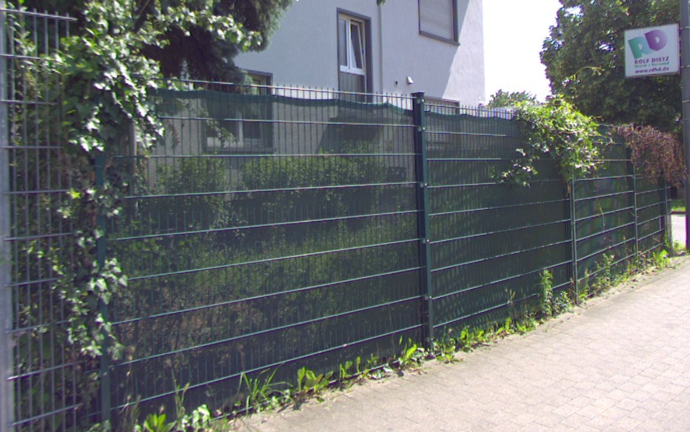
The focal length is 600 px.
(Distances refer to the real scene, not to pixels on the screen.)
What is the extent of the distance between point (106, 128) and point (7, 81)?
494 millimetres

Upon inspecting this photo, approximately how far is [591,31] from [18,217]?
23.9m

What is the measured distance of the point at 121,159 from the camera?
9.76 feet

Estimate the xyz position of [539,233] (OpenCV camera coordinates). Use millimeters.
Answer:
(1802, 142, 5803)

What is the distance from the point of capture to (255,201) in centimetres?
350

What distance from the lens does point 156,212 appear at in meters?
3.10

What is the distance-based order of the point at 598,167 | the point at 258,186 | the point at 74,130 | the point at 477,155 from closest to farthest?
the point at 74,130 < the point at 258,186 < the point at 477,155 < the point at 598,167

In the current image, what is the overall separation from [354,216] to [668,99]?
22592 mm

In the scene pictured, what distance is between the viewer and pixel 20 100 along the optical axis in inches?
101

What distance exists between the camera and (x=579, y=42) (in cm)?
2343

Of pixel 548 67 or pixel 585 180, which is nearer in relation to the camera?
pixel 585 180

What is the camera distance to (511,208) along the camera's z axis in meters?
5.46

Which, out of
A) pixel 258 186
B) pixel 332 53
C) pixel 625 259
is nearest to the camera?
pixel 258 186

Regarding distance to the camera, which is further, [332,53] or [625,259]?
[332,53]

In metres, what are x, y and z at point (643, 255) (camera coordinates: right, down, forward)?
(4.01, 0.49, 8.52)

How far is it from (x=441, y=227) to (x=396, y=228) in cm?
51

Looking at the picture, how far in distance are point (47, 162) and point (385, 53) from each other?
40.1 ft

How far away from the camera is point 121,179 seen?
2.94 meters

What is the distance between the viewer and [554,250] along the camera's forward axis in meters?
6.06

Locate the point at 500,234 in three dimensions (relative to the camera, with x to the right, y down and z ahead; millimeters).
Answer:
(1324, 138, 5292)

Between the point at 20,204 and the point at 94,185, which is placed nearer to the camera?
the point at 20,204

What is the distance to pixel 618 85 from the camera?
73.0 feet

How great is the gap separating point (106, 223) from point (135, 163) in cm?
35
